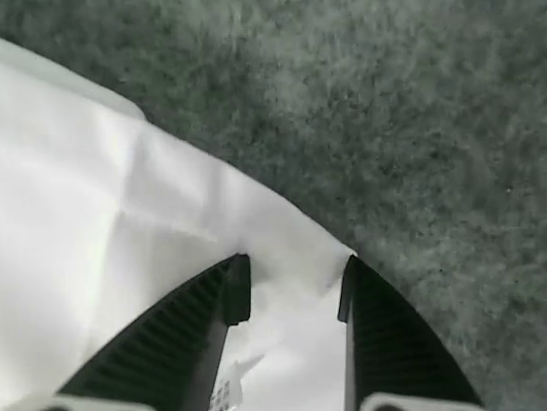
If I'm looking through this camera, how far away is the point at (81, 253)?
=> The range from the camera to the point at (81, 253) is 136 mm.
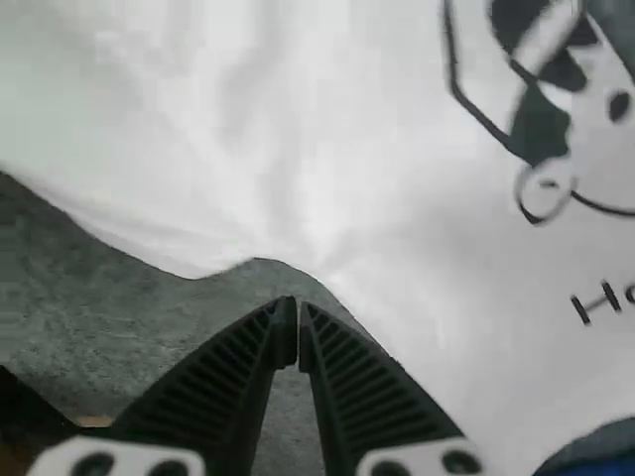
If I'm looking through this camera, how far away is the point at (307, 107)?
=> The range from the camera to the point at (307, 107) is 176 mm.
